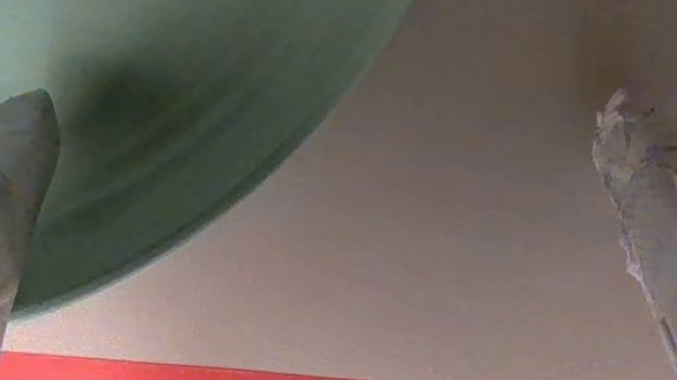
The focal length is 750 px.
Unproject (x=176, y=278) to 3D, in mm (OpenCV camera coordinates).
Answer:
(-30, 17, 136)

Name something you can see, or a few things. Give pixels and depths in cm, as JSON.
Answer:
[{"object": "bare shelf", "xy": [515, 150], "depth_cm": 13.7}]

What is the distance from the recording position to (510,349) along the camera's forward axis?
0.14 metres

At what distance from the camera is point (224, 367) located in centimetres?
13.8

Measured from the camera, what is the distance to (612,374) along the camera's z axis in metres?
0.14

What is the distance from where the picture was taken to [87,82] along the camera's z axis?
5.24 inches

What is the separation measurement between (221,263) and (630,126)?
2.85 inches

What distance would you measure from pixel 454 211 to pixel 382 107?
2.3cm

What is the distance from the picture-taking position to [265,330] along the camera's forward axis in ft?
0.45

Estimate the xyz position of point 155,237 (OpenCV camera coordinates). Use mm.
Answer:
(-31, 8, 122)

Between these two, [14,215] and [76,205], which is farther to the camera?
[76,205]

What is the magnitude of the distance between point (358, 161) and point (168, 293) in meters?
0.04

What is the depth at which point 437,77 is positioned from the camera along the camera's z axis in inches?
5.35

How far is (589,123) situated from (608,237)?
2.1 cm

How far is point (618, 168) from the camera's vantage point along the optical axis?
111 mm

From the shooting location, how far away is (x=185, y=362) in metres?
0.14

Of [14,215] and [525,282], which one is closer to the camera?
[14,215]

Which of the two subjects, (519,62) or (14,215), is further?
(519,62)
